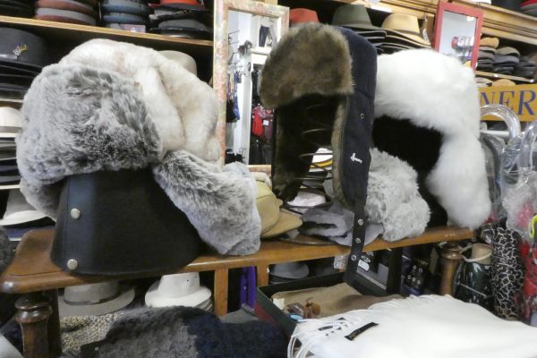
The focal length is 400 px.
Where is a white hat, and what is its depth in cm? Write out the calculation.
Location: (94, 299)
Edge pixels: (58, 304), (133, 294)
Size in pixels = √((133 - 58)² + (304 - 294)²) = 76 px
Real size ≈ 23.7 cm
Depth = focal length · real size / size in pixels = 400 · 23.7 / 76 = 124.7 cm
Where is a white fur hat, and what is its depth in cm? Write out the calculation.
Location: (443, 114)
Edge pixels: (407, 51), (482, 221)
Size in pixels = √((482 - 407)² + (221 - 51)²) = 186 px
Real size ≈ 36.2 cm
Depth = focal length · real size / size in pixels = 400 · 36.2 / 186 = 77.8 cm
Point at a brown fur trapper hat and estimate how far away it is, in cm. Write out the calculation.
Location: (307, 65)
Edge pixels: (259, 90), (346, 45)
Size in pixels = √((346 - 259)² + (90 - 45)²) = 98 px
Real size ≈ 17.1 cm
Depth = focal length · real size / size in pixels = 400 · 17.1 / 98 = 69.8 cm
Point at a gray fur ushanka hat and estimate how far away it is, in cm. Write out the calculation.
Location: (124, 141)
Edge pixels: (24, 100), (259, 222)
Size in pixels = √((259 - 24)² + (222 - 100)²) = 265 px
Real size ≈ 34.8 cm
Depth = focal length · real size / size in pixels = 400 · 34.8 / 265 = 52.5 cm
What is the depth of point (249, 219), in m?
0.61
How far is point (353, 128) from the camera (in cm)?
65.6
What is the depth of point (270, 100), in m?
0.81
